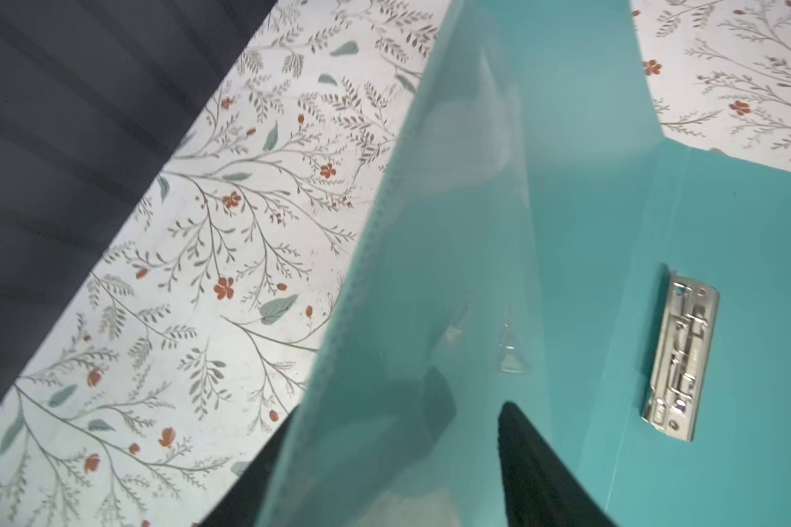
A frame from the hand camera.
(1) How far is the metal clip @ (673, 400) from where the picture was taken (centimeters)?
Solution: 20.0cm.
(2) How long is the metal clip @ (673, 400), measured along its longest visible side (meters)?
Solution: 0.094m.
